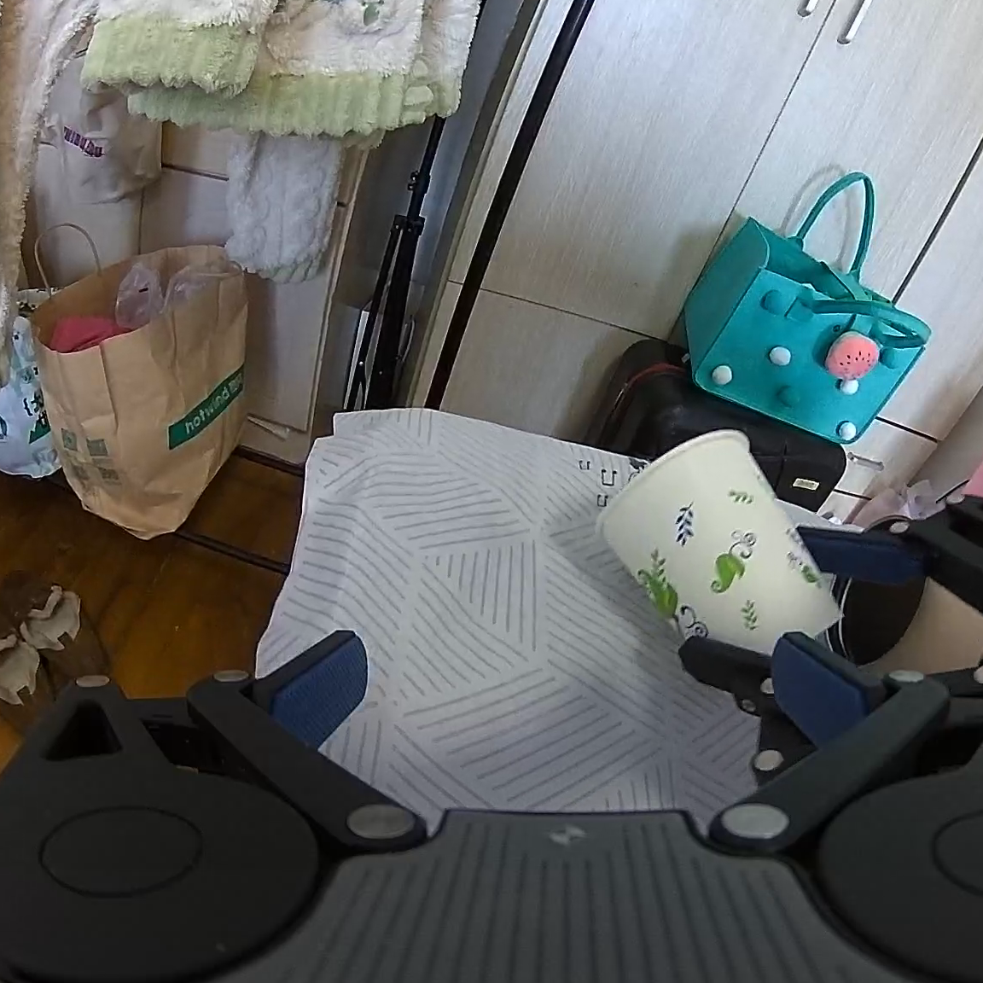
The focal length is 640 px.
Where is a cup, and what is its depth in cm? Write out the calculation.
Pixel: (713, 550)
Opposite edges: (650, 598), (790, 516)
Apparent size = √((790 - 650)² + (598 - 516)²) = 162 px
Actual size ≈ 6.1 cm
Depth = focal length · actual size / apparent size = 640 · 6.1 / 162 = 24.1 cm
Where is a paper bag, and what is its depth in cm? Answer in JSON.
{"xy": [146, 388], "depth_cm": 66.0}
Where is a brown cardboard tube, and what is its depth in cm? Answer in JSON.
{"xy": [949, 623], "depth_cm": 23.4}
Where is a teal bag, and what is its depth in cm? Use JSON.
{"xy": [804, 353], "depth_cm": 77.1}
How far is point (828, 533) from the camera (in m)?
0.227
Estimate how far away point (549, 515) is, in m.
0.280
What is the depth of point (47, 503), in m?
0.807
